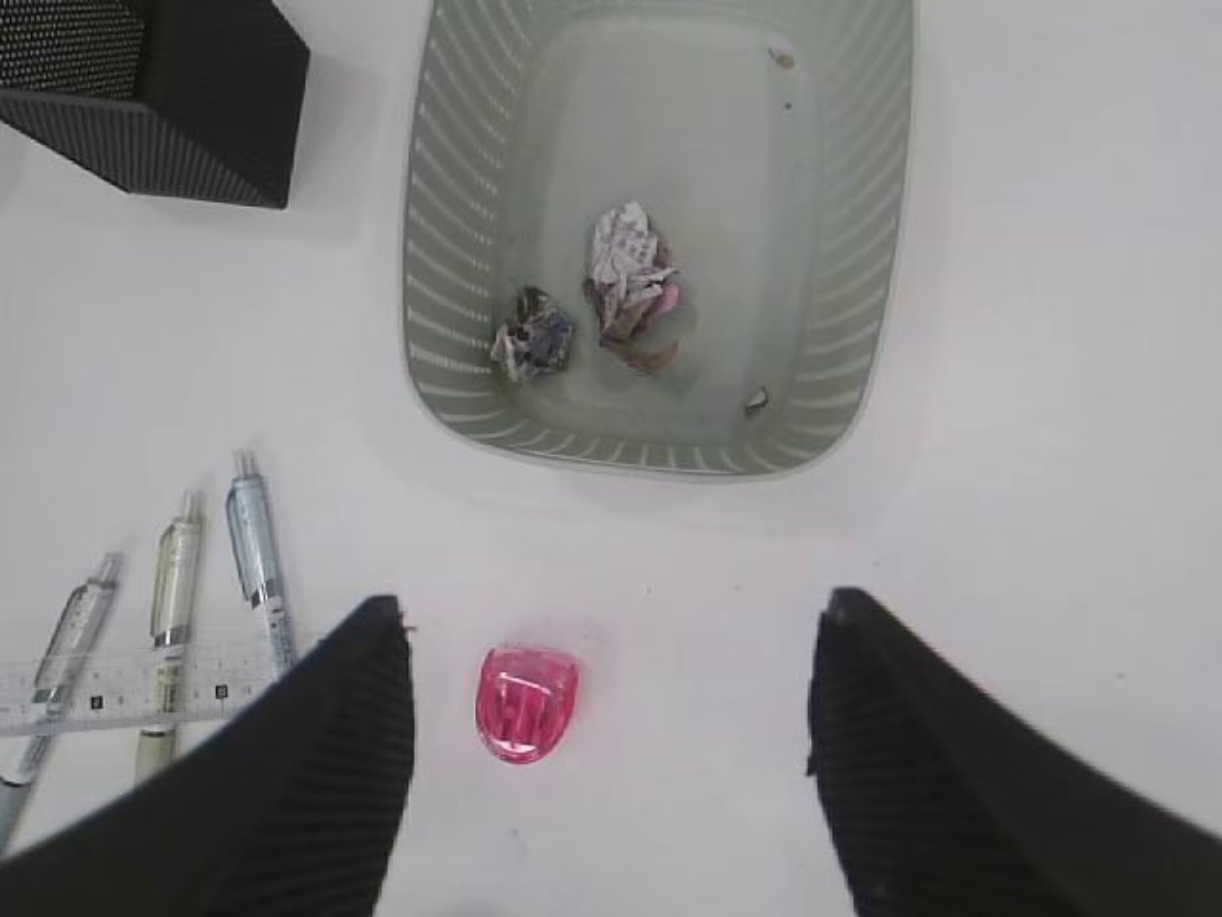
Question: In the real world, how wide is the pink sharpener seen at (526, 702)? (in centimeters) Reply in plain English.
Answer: I'd put it at 3.9 centimetres.

